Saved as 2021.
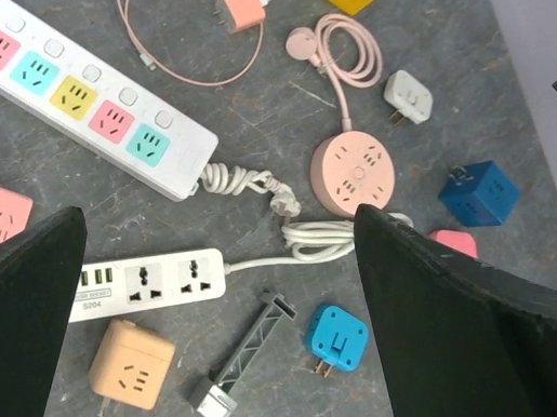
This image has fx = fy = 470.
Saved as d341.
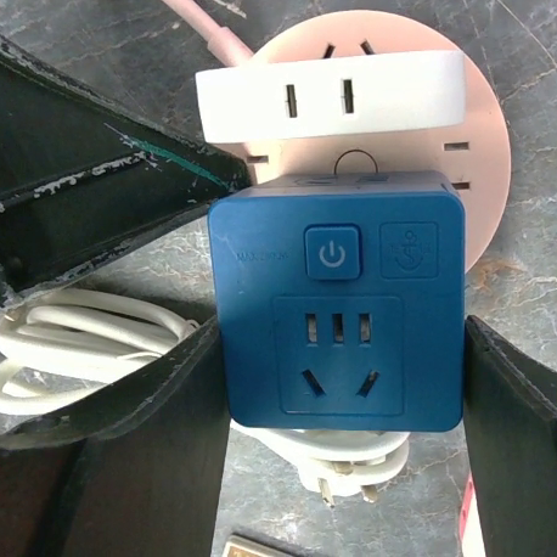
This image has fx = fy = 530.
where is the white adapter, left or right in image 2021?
right

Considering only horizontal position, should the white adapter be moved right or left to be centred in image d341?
left

